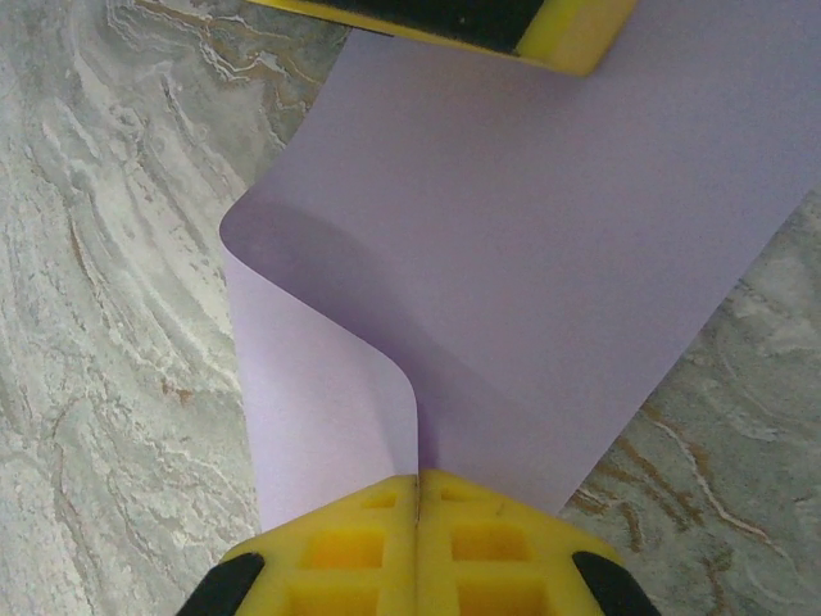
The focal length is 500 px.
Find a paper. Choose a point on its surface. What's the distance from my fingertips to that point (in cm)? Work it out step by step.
Where the fingertips would meet: pixel (417, 498), depth ~ 9.3 cm
Paper: pixel (529, 231), depth ~ 9.9 cm
Forward = object depth - fingertip depth = 9.9 - 9.3 = 0.6 cm
Right of the fingertips ~ 2.2 cm
Down from the fingertips ~ -5.1 cm
Straight-line distance = sqrt(forward**2 + right**2 + down**2) = sqrt(0.6**2 + 2.2**2 + (-5.1)**2) = 5.6 cm
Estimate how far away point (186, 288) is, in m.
0.137
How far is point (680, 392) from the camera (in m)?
0.088
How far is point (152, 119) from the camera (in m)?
0.145
